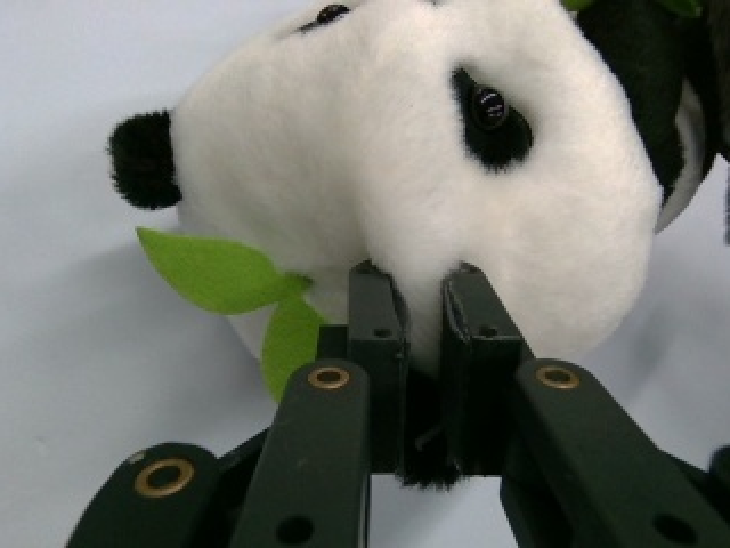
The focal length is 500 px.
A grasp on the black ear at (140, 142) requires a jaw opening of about 16mm.
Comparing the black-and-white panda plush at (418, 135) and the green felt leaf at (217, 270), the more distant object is the green felt leaf.
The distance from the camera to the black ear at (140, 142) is 130mm.
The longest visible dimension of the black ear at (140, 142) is 25mm.
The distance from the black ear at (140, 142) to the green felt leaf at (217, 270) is 39mm.
